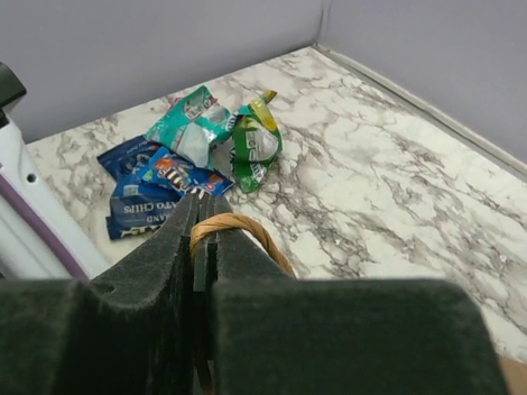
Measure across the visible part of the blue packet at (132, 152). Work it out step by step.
Real size ~ 8.5 cm
Endpoints: (106, 169), (151, 141)
Size in the image = sqrt((151 - 106)**2 + (169 - 141)**2) = 53 px
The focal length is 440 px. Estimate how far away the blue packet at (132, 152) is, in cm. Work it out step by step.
Distance = focal length * real size / size in the image = 440 * 8.5 / 53 = 70.6 cm
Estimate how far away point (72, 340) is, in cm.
3.2
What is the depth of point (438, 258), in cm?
55.6
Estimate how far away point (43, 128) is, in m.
0.82
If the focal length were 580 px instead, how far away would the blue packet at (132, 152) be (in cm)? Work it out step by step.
Distance = focal length * real size / size in the image = 580 * 8.5 / 53 = 93.0 cm
